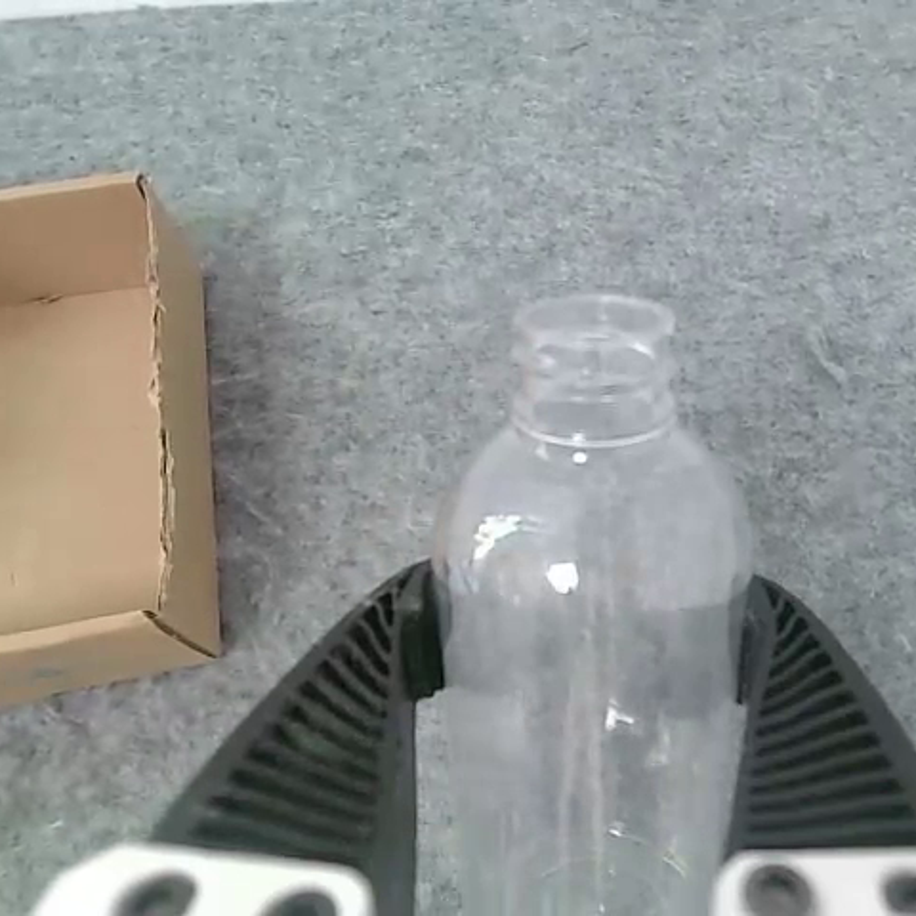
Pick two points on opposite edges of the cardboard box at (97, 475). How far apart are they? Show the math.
Physical span ≈ 16.1 cm
Endpoints: (97, 178), (97, 684)
Span in the image = 684 − 178 = 506 px
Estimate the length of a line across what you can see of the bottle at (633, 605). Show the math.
Physical span ≈ 4.5 cm
Endpoints: (441, 605), (743, 605)
Span in the image = 743 − 441 = 302 px
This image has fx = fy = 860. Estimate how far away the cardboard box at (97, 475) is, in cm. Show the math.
Depth = focal length × physical span ÷ span in the image = 860 × 16.1 ÷ 506 = 27.4 cm
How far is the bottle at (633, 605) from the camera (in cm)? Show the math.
Depth = focal length × physical span ÷ span in the image = 860 × 4.5 ÷ 302 = 12.8 cm
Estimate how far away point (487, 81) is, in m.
0.37
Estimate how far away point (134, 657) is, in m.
0.25
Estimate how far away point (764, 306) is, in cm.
32.2
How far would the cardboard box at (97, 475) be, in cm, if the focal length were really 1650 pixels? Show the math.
Depth = focal length × physical span ÷ span in the image = 1650 × 16.1 ÷ 506 = 52.5 cm
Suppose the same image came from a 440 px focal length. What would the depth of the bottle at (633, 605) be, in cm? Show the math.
Depth = focal length × physical span ÷ span in the image = 440 × 4.5 ÷ 302 = 6.6 cm
